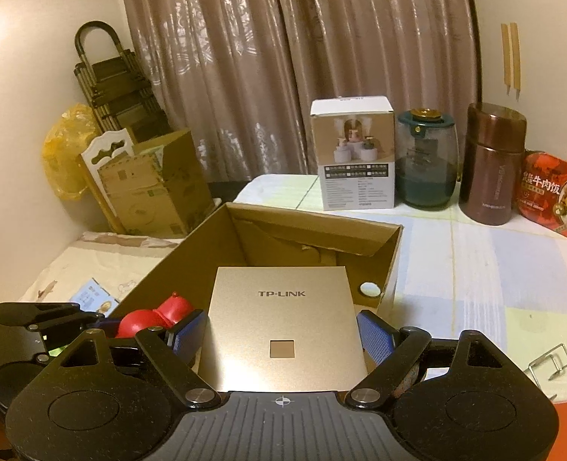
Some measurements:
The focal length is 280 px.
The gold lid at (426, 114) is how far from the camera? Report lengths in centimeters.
40.1 centimeters
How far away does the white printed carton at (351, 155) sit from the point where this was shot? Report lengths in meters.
0.441 meters
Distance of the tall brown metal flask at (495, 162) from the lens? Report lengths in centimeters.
34.7 centimeters
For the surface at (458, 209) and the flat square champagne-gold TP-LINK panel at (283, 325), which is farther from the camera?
the surface at (458, 209)
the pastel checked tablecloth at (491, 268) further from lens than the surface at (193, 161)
no
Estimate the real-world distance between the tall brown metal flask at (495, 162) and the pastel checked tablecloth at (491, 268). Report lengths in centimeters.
16.7 centimeters
